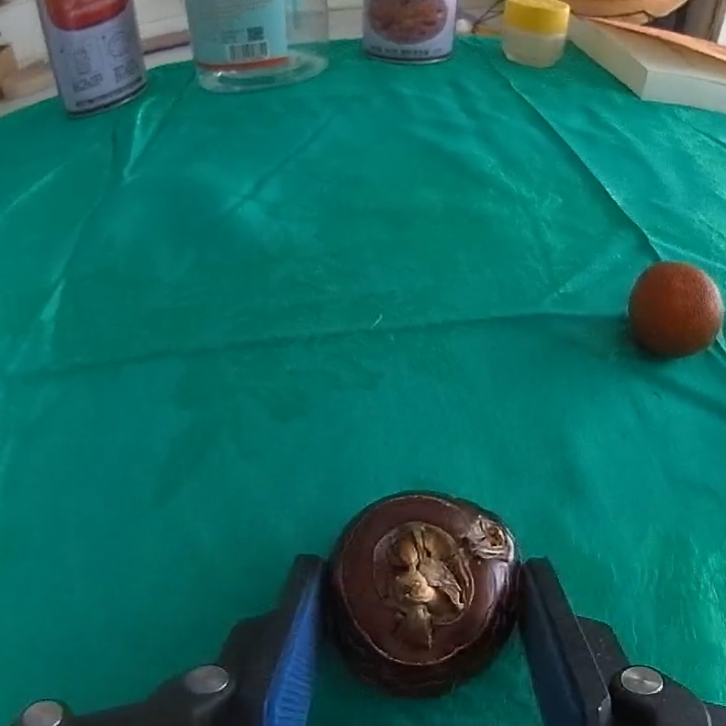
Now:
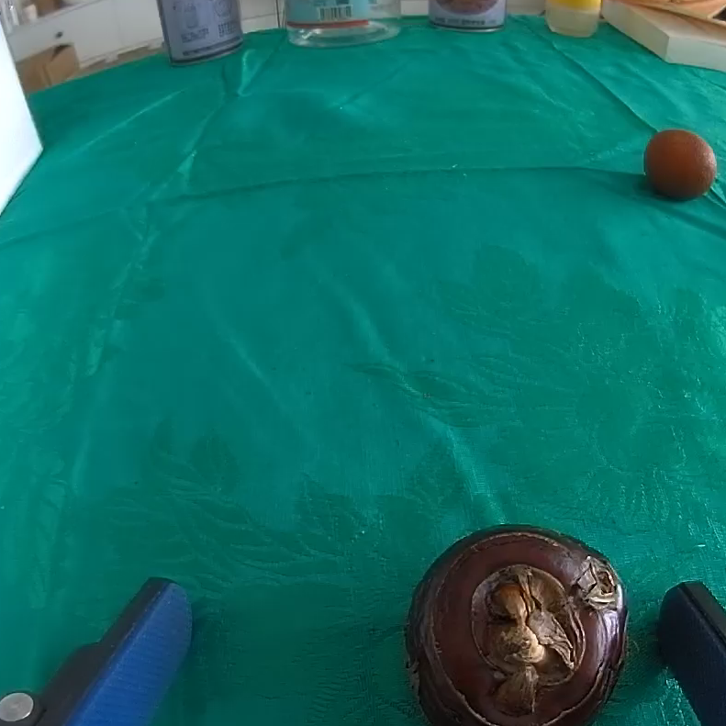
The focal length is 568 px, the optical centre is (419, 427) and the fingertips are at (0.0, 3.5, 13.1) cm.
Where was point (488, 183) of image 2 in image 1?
[420, 354]
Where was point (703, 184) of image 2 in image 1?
[705, 340]
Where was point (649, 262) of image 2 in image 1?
[630, 489]
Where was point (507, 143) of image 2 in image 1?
[447, 269]
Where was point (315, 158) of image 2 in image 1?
[201, 306]
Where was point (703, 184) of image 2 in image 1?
[704, 341]
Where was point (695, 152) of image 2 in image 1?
[698, 301]
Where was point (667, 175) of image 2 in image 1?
[660, 334]
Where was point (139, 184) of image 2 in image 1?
[0, 339]
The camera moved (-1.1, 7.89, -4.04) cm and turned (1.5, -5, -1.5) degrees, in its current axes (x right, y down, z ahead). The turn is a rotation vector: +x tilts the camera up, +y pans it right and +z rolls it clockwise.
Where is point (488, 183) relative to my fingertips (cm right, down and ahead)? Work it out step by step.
In image 1: (420, 354)
Lens distortion: too large to triangulate
Depth by eye ~ 20.6 cm
Right of the camera ~ 2.7 cm
Down from the camera ~ -9.5 cm
Offset = (right, down, depth) - fingertips = (2.7, -9.5, 20.6) - (0.0, 3.5, 13.1) = (2.7, -13.0, 7.5) cm
Between the fingers? no
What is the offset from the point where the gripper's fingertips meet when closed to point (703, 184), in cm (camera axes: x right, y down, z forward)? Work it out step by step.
In image 1: (705, 340)
Lens distortion: too large to triangulate
Depth by eye ~ 19.4 cm
Right of the camera ~ 11.5 cm
Down from the camera ~ -9.9 cm
Offset = (right, down, depth) - fingertips = (11.5, -9.9, 19.4) - (0.0, 3.5, 13.1) = (11.5, -13.4, 6.3) cm
Between the fingers? no
